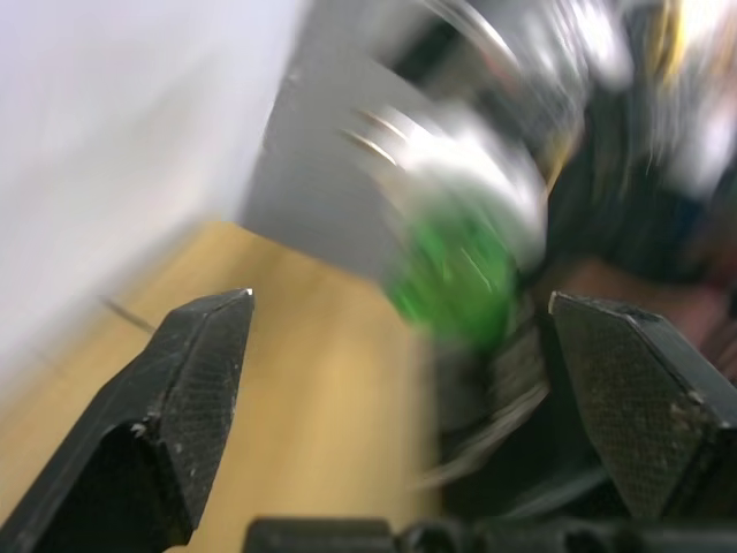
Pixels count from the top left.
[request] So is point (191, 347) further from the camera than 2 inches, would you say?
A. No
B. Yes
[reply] B
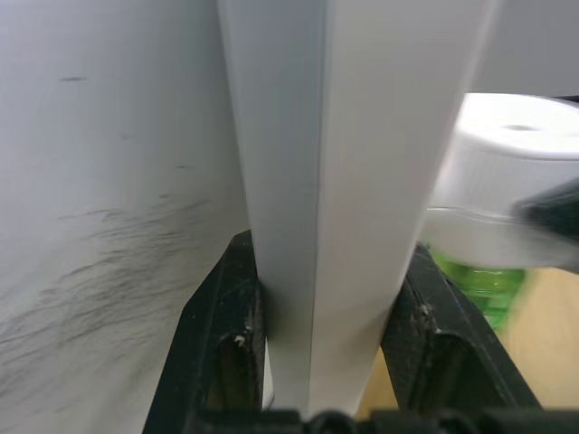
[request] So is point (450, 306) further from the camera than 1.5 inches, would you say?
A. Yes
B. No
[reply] A
